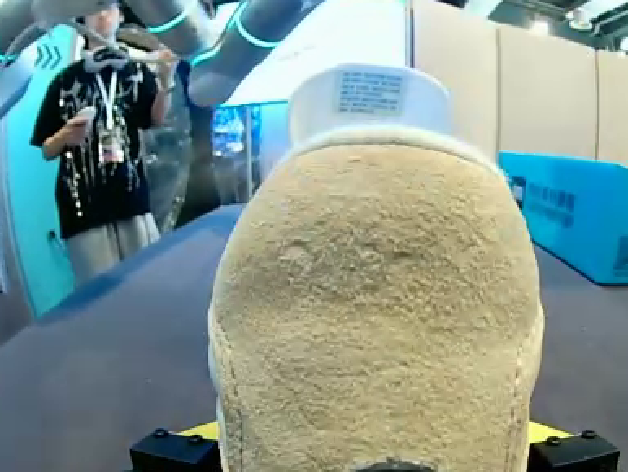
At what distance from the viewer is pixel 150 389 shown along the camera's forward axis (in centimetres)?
18.6

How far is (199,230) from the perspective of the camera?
64.1 cm

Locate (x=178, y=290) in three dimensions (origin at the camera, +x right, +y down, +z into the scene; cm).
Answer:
(-14.8, 5.3, 34.7)

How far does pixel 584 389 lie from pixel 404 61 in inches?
73.68

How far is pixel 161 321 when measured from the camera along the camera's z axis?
0.28 metres

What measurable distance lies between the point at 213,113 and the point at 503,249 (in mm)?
2387

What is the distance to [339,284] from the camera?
0.06m

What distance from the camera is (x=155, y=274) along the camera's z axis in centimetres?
40.6

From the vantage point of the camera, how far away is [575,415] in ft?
0.41

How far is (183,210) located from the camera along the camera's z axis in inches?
90.70

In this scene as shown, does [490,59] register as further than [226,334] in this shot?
Yes

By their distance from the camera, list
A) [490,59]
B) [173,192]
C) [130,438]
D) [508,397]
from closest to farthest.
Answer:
[508,397]
[130,438]
[490,59]
[173,192]

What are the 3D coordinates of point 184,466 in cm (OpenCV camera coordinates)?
(-3.4, 5.3, 6.5)

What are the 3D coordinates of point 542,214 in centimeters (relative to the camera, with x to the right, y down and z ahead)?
(33.5, -4.5, 42.9)

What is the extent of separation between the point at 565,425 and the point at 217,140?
2.35 metres

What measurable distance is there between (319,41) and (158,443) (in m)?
1.94

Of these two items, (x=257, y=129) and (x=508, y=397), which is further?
(x=257, y=129)

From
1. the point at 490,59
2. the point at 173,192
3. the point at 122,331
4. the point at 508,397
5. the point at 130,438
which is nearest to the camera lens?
the point at 508,397

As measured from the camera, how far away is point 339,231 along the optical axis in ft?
0.20

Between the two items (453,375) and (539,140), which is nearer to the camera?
(453,375)

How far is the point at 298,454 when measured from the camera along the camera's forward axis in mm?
52

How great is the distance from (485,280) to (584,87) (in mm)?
2711

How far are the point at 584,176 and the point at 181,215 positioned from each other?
2362mm
